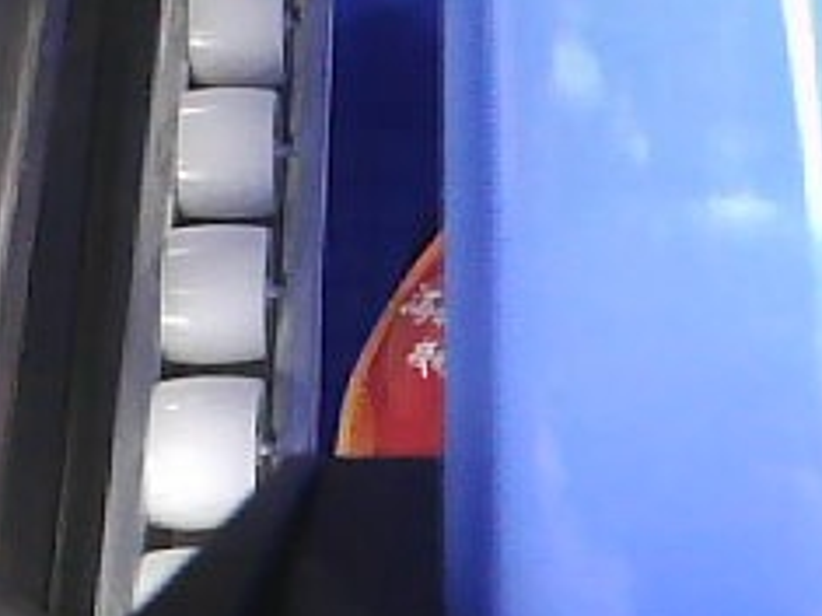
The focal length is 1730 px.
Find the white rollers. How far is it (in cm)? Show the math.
Position in the image: (232, 26)
Edge pixels: (190, 26), (285, 26)
Span in pixels = 285 − 190 = 95 px
Actual span ≈ 2.2 cm
Depth = focal length × actual span ÷ span in pixels = 1730 × 2.2 ÷ 95 = 40.1 cm
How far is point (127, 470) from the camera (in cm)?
35.5
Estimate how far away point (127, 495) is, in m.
0.353
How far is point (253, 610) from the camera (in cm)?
9.0
